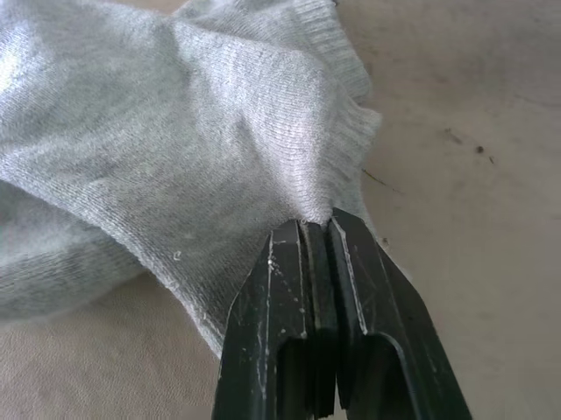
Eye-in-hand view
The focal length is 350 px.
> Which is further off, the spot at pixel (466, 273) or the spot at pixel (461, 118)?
In terms of distance to the camera, between the spot at pixel (466, 273) and the spot at pixel (461, 118) the larger belongs to the spot at pixel (461, 118).
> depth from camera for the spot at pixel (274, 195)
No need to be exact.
Seen from the camera, the spot at pixel (274, 195) lies at a depth of 10 centimeters.
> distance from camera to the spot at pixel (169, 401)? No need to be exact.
In this image, the depth of the spot at pixel (169, 401) is roughly 8 centimeters.
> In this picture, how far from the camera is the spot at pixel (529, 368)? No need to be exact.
Seen from the camera, the spot at pixel (529, 368) lies at a depth of 8 centimeters.
